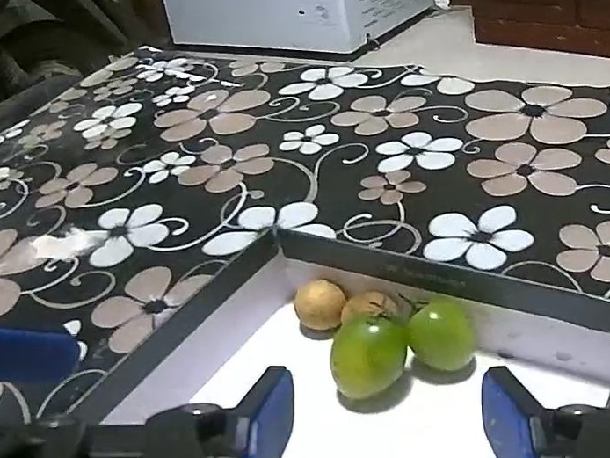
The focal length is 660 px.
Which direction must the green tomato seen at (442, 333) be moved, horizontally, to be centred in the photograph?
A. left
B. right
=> A
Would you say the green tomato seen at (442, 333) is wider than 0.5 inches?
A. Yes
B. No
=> A
